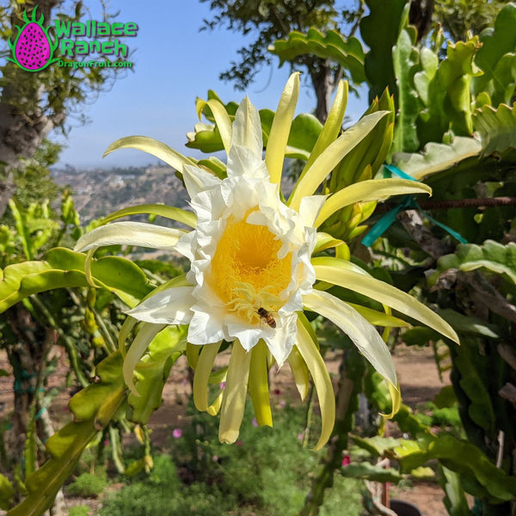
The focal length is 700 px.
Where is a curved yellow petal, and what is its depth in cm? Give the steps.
Location: (378, 292)
Endpoints: (313, 258), (457, 337)
Size in pixels = √((457 − 313)² + (337 − 258)²) = 164 px
Physical size ≈ 10.5 cm
Depth = focal length × physical size / size in pixels = 700 × 10.5 / 164 = 44.8 cm
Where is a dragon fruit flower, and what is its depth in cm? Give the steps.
Location: (259, 269)
Endpoints: (218, 101), (316, 447)
Size in pixels = √((316 − 218)² + (447 − 101)²) = 360 px
Physical size ≈ 23.0 cm
Depth = focal length × physical size / size in pixels = 700 × 23.0 / 360 = 44.7 cm
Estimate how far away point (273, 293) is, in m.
0.45
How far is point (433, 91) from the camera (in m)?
0.62
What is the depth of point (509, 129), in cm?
56.5
